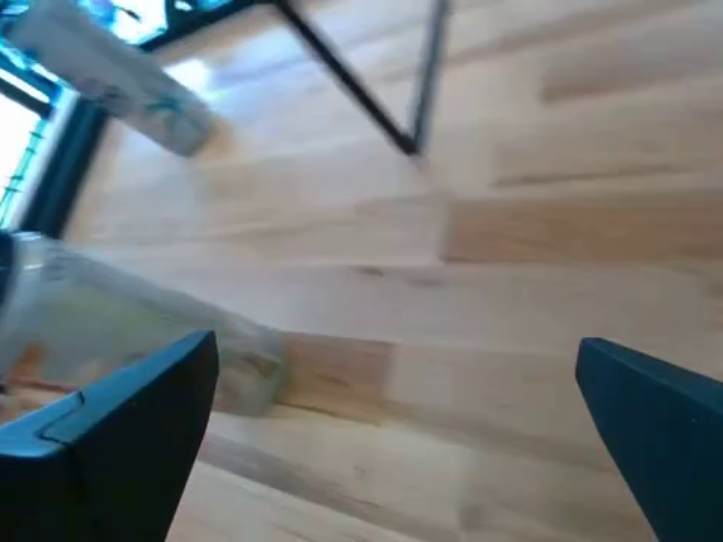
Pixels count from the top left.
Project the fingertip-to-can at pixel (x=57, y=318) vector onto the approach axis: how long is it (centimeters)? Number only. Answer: 7.0
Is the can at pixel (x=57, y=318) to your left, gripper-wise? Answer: yes
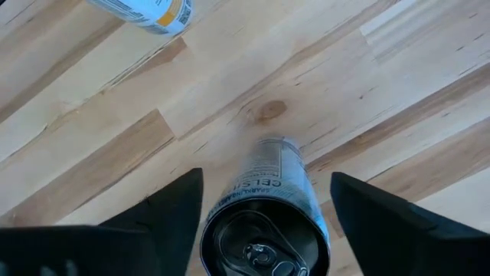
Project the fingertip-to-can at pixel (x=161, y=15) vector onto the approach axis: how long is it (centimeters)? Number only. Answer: 12.3
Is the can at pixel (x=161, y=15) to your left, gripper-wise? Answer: yes
